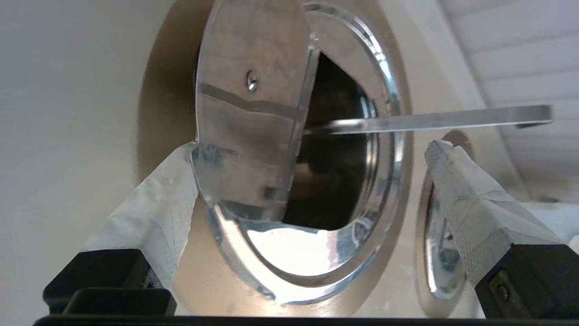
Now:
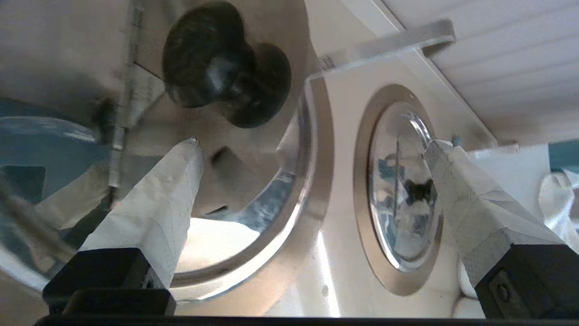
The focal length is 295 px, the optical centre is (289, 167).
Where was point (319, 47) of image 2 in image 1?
[411, 96]
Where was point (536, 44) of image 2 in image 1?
out of view
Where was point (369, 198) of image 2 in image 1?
[426, 236]
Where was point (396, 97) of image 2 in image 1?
[455, 142]
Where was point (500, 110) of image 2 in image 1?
[539, 164]
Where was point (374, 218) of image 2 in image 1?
[426, 251]
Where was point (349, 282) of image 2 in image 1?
[402, 304]
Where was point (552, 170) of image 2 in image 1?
out of view
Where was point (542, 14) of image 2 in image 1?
out of view
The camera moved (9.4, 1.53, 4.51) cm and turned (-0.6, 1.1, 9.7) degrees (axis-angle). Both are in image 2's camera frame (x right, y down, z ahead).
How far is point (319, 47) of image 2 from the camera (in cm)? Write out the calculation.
Match in image 1: (411, 96)
Lens distortion: small
With the camera's turn undone = (411, 96) rotated by (0.6, -1.1, -9.7) degrees = (391, 74)
Disparity in x = 391 - 319 = 72 px
Pixels from centre = 391 - 289 = 102 px
Depth = (focal length * move right - pixels from centre * move ahead) / disparity = (295 * 9.4 - 102 * 4.51) / 72 = (2773 - 460.02) / 72 = 2312.98 / 72 = 32.1 cm
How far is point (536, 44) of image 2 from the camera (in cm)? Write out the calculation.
Match in image 1: out of view, so can't triangulate
Estimated depth ≈ 42.3 cm
